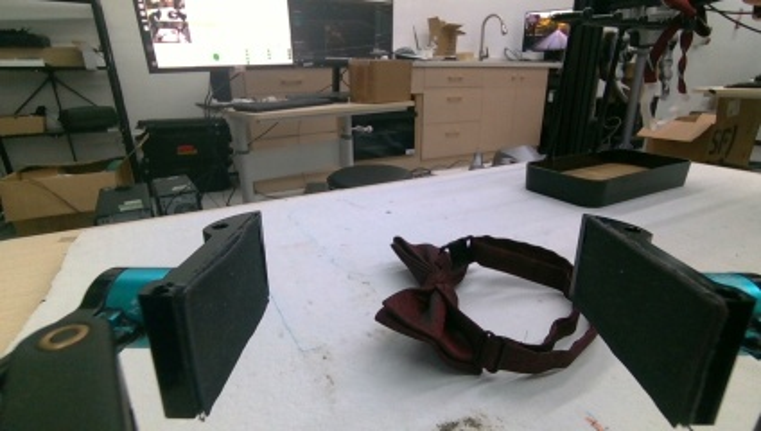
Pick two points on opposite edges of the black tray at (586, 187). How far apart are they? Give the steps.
Physical size ≈ 20.3 cm
Edge pixels: (526, 188), (688, 168)
Apparent size = sqrt((688 - 526)^2 + (188 - 168)^2) = 163 px
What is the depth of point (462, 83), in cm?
294.6
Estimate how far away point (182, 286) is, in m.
0.060
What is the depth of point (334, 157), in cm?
215.1
